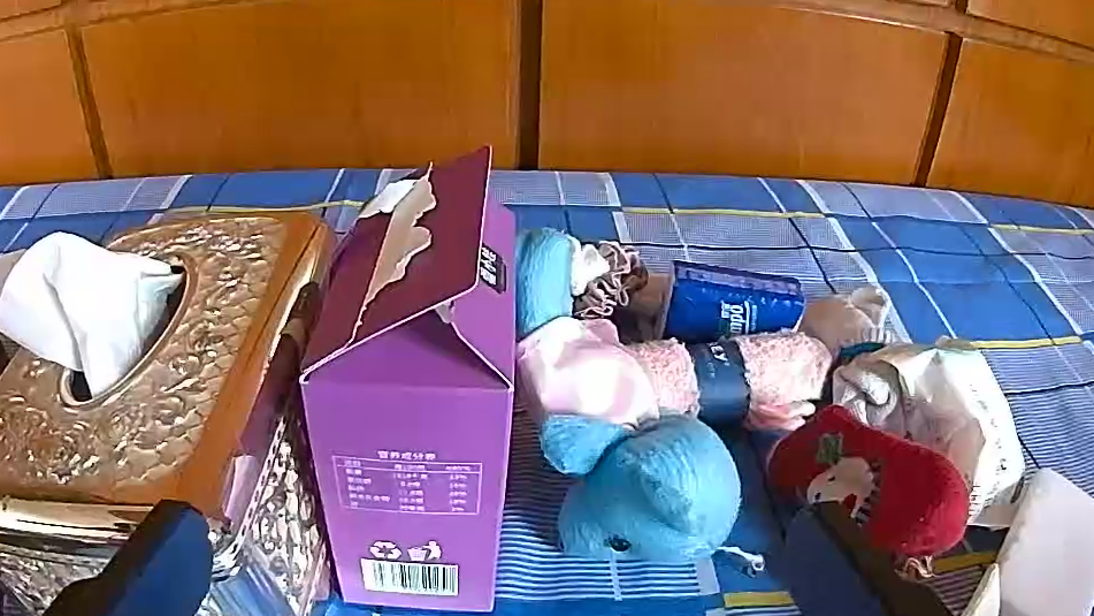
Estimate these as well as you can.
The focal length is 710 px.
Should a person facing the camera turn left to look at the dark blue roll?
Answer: Yes
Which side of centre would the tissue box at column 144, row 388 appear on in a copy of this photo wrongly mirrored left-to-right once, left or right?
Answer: Right
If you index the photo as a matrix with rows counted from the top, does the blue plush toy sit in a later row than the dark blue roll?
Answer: Yes
